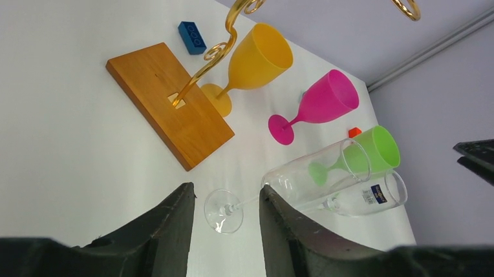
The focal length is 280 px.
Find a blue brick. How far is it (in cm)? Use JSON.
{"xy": [188, 30], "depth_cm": 54.9}
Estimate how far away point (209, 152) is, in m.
0.465
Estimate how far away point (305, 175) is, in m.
0.310
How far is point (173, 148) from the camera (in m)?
0.438
